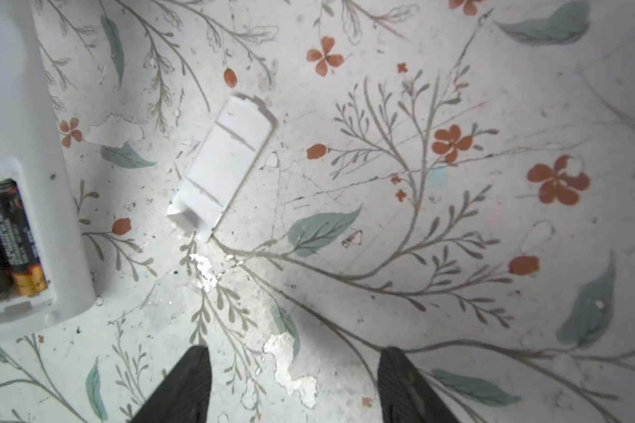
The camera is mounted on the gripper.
### What's smaller in real life, the battery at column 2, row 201 or the small white plastic cover at column 235, row 140?
battery

### If the robot picked up the battery, which horizontal direction would it need to carry it to reach the small white plastic cover at column 235, row 140?
right

